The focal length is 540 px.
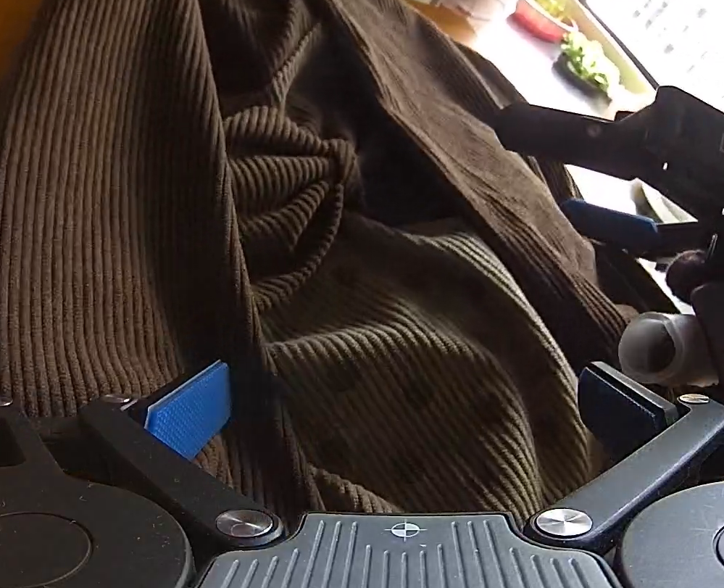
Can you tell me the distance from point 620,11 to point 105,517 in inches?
109.04

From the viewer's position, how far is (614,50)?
78.48 inches

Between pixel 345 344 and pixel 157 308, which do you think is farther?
pixel 345 344

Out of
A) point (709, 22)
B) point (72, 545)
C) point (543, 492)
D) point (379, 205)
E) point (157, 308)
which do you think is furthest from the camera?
point (709, 22)

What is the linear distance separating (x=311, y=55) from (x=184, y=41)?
0.06m

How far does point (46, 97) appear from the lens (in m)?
0.13

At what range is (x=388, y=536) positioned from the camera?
0.204ft

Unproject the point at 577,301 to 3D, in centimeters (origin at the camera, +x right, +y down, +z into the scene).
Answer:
(7.7, 0.4, 18.4)

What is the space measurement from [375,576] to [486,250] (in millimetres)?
144

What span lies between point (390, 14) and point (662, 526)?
26.6cm

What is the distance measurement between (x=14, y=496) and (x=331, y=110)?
0.18m

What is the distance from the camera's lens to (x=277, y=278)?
6.52 inches

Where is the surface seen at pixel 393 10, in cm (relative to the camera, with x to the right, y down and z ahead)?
(1.5, -14.9, 25.9)

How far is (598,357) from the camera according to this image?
18.4 centimetres

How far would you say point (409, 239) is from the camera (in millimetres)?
185

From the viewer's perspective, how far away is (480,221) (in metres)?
0.19

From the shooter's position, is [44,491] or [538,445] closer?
[44,491]

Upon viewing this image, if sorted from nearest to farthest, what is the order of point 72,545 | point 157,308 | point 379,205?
point 72,545, point 157,308, point 379,205

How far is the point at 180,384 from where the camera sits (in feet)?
0.37

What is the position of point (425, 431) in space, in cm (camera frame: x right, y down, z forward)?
(1.9, 4.1, 15.9)

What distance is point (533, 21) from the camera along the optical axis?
209.8cm

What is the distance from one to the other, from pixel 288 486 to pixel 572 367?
11.1 centimetres
